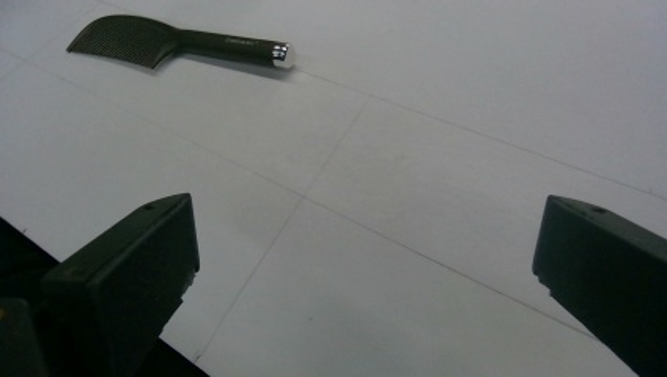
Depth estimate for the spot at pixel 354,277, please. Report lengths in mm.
The camera is 191 mm from the spot at pixel 354,277.
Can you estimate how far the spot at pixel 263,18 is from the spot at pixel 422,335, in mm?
Roughly 282 mm.
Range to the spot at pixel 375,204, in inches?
About 8.3 in from the camera.
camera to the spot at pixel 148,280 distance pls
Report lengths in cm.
About 7.0 cm from the camera.
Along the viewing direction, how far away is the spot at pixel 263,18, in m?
Its depth is about 0.303 m.
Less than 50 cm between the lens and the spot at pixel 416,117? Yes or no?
yes
